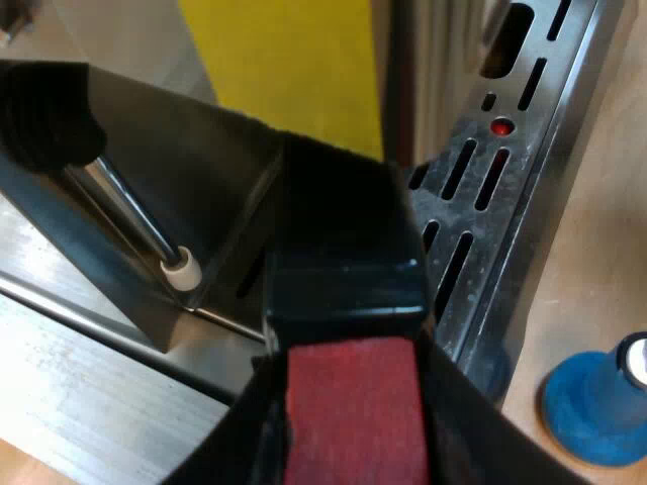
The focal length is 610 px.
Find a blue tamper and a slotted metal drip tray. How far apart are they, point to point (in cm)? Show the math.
Blue tamper: pixel (596, 399), depth ≈ 24.7 cm
Slotted metal drip tray: pixel (485, 182), depth ≈ 27.6 cm
Gap in the image plane ≈ 9.8 cm
Depth gap = 27.6 − 24.7 = 2.9 cm
Straight-line distance = √(gap in the image plane² + depth gap²) = √(9.8² + 2.9²) = 10.2 cm
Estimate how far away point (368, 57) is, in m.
0.068
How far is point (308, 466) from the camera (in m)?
0.090
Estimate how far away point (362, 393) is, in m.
0.095
